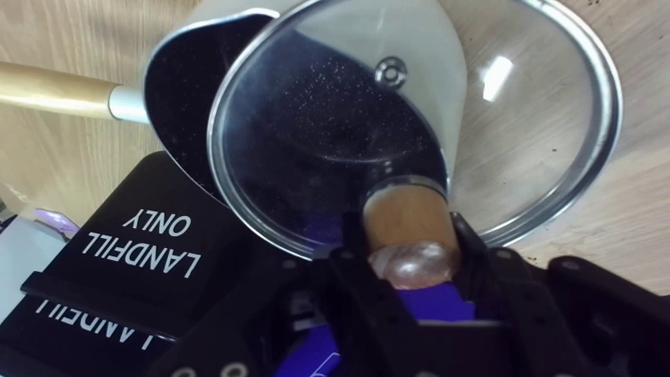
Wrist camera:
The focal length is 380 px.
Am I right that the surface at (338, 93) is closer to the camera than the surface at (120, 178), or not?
yep
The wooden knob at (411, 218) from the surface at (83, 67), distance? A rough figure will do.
338 mm
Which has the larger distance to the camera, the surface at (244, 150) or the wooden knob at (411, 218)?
the surface at (244, 150)
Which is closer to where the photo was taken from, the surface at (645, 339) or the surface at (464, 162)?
the surface at (645, 339)
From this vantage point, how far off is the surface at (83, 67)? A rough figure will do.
340 mm
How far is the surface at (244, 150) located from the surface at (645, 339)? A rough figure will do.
155 mm
